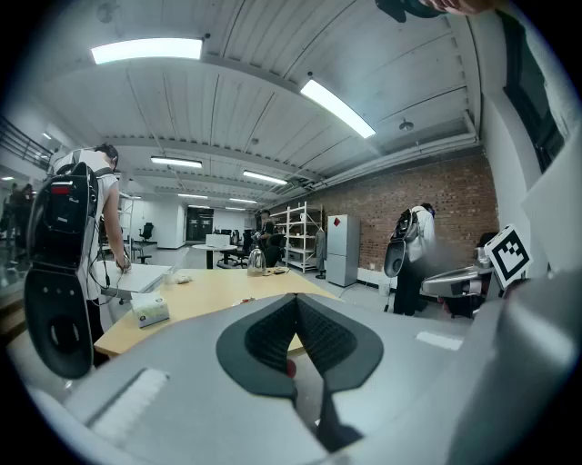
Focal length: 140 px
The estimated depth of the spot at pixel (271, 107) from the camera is 156.8 cm.
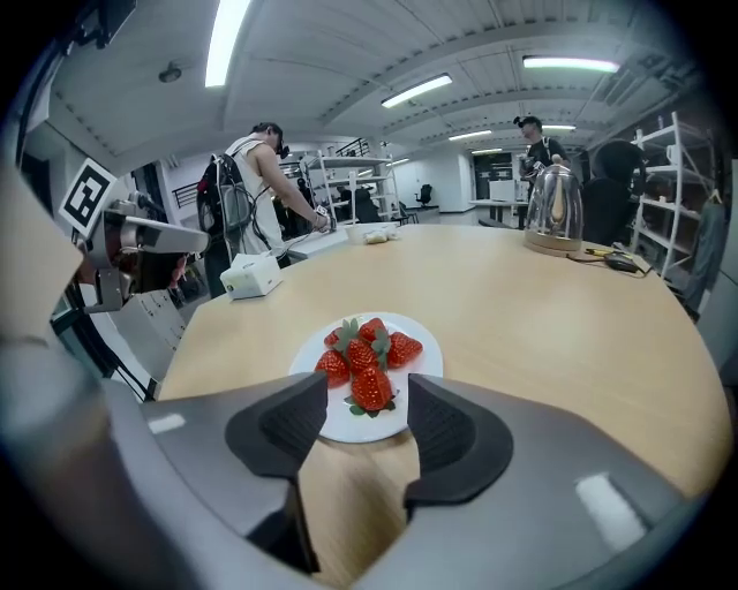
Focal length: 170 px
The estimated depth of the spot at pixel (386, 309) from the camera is 25.2 cm.
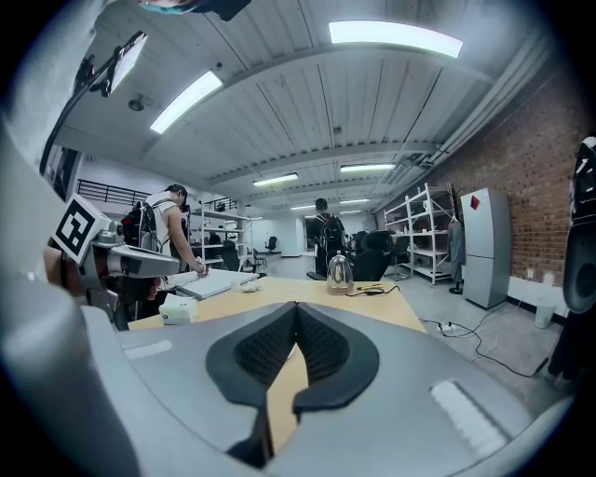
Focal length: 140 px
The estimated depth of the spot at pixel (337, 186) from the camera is 427.0 cm.
